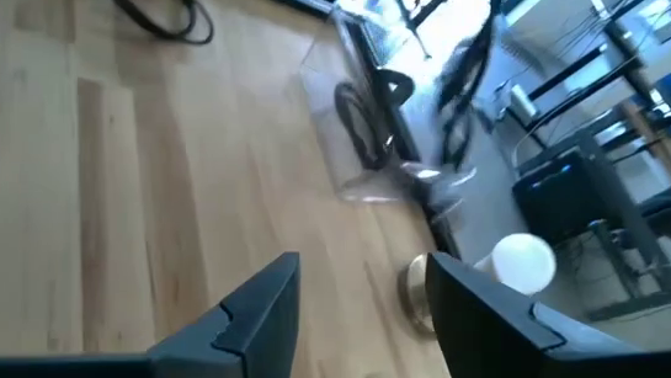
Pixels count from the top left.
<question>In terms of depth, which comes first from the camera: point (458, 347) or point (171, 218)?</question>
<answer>point (458, 347)</answer>
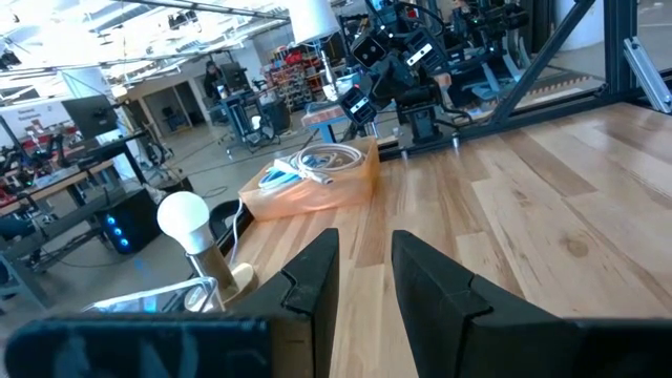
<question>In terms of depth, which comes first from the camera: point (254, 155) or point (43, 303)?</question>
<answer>point (43, 303)</answer>
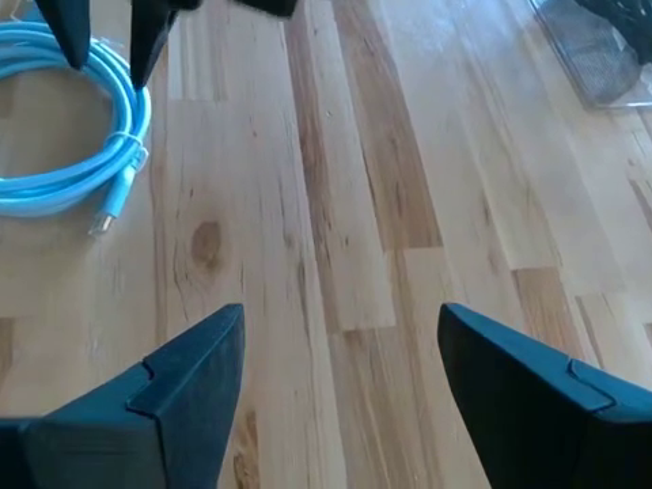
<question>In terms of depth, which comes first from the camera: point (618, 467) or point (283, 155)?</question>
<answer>point (618, 467)</answer>
